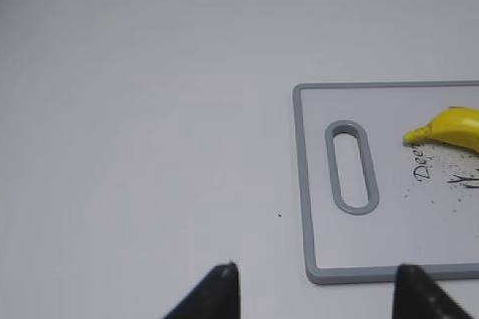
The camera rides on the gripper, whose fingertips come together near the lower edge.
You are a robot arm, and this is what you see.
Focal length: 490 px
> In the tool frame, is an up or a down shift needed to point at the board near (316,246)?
down
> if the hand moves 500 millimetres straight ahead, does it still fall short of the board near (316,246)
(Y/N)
N
